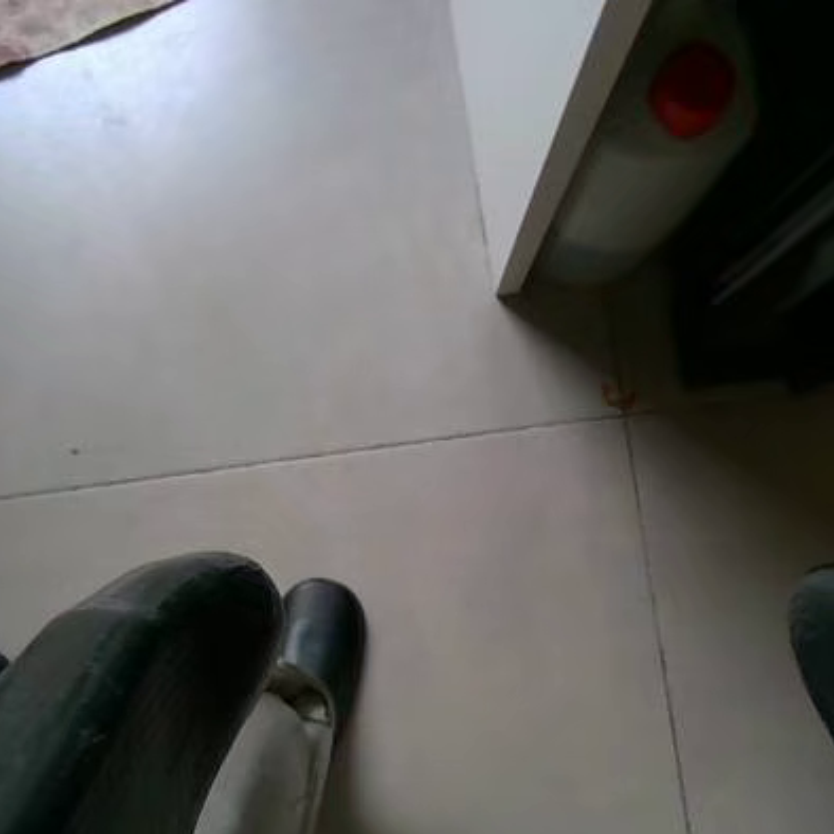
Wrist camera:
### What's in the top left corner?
A patterned rug or cloth

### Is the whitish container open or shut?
It is shut, with its cap on.

### Can the hand, opened 7 cm, get around the red cap @ (x=669, y=125)?
Yes

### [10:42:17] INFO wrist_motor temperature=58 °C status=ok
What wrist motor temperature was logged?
The logged wrist motor temperature was 58 °C.

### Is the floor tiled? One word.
Yes

